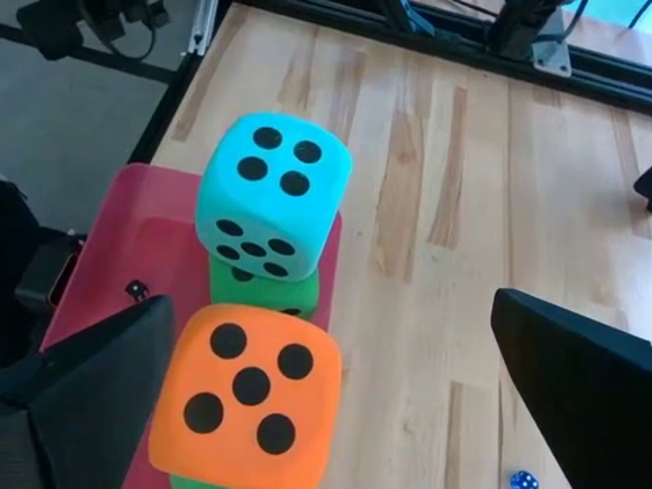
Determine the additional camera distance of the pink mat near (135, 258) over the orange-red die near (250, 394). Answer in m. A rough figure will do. 0.18
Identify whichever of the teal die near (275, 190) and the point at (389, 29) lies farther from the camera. point at (389, 29)
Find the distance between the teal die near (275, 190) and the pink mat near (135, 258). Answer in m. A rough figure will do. 0.19
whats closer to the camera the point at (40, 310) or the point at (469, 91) point at (40, 310)
